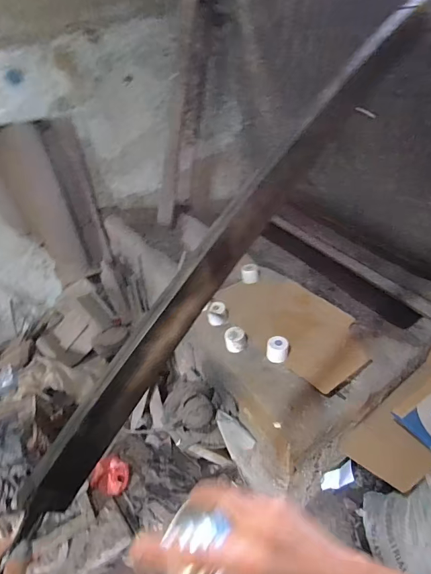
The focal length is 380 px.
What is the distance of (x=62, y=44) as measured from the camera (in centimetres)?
169.7

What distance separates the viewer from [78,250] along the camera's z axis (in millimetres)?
1944

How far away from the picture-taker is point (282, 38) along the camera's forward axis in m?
1.85

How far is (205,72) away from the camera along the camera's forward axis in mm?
2041

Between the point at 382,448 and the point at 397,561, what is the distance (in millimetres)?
340

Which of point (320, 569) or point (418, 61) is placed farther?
point (418, 61)

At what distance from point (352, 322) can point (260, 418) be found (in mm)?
451

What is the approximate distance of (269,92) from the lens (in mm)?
2002

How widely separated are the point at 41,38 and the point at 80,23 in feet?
0.56

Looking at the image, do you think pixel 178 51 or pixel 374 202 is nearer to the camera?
pixel 374 202

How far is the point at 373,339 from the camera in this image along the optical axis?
118.0 centimetres

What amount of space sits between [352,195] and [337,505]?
1.34 m

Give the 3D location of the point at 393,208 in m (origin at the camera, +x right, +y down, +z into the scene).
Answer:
(0.776, -0.325, 1.657)

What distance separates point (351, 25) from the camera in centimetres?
155.5

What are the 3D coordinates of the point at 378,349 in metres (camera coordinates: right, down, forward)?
(0.536, 0.208, 1.189)

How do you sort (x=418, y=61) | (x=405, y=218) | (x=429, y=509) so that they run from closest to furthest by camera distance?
1. (x=429, y=509)
2. (x=418, y=61)
3. (x=405, y=218)

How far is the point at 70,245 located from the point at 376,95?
4.868 ft

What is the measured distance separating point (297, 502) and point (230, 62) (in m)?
2.13

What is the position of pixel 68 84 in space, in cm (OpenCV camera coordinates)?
(-61.1, -82.7, 176.5)

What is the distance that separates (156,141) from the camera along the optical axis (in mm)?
2097

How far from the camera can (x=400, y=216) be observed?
1.65m

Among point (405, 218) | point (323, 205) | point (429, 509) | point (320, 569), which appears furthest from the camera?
point (323, 205)
